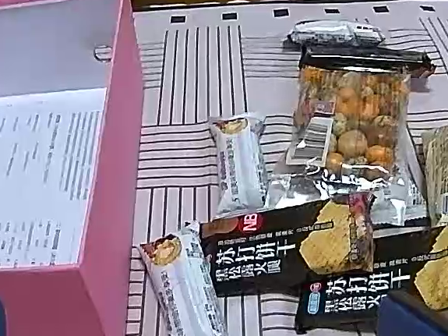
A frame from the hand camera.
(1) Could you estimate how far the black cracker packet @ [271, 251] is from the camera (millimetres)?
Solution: 355 millimetres
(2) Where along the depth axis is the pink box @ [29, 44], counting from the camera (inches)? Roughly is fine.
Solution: 19 inches
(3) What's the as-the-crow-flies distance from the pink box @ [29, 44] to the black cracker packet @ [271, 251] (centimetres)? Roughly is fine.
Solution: 28 centimetres
